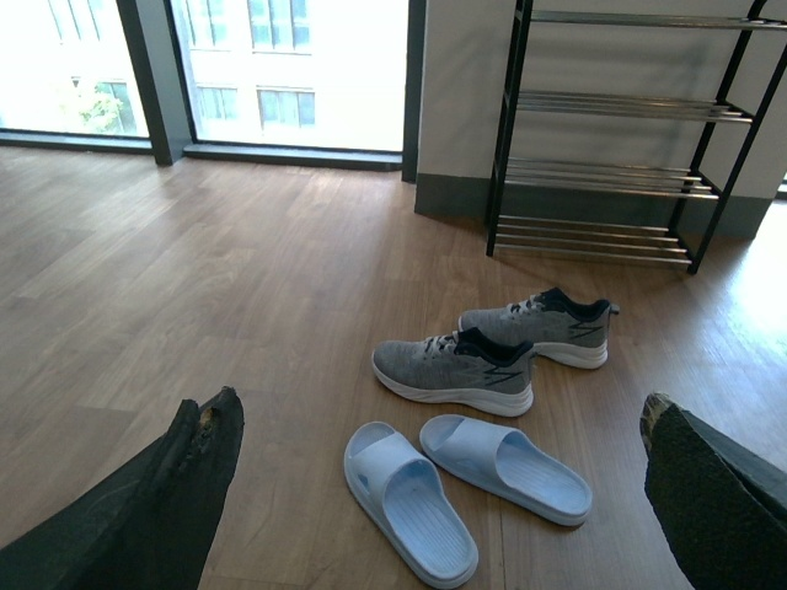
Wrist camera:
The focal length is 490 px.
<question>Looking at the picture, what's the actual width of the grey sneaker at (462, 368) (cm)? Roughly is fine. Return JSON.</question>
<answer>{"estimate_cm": 11}</answer>
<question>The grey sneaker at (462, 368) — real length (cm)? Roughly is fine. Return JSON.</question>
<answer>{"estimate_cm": 25}</answer>
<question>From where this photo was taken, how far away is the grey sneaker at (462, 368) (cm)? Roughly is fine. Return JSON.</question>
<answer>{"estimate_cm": 74}</answer>
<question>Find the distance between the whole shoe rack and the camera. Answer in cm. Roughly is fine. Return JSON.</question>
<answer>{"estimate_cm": 121}</answer>
